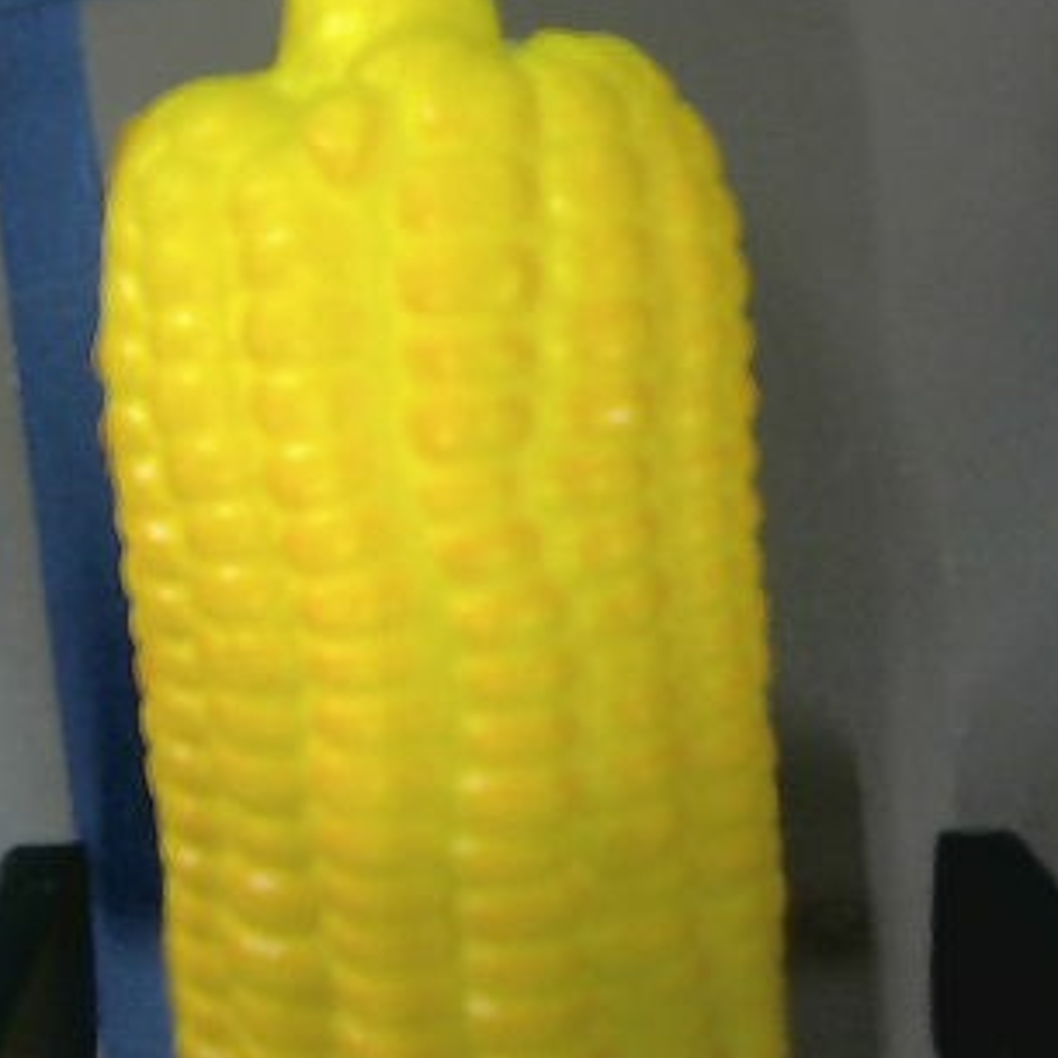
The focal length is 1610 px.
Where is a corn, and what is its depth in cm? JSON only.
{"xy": [428, 279], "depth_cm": 10.5}
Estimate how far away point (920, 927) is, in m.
0.155
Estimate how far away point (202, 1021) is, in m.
0.118
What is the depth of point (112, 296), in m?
0.114
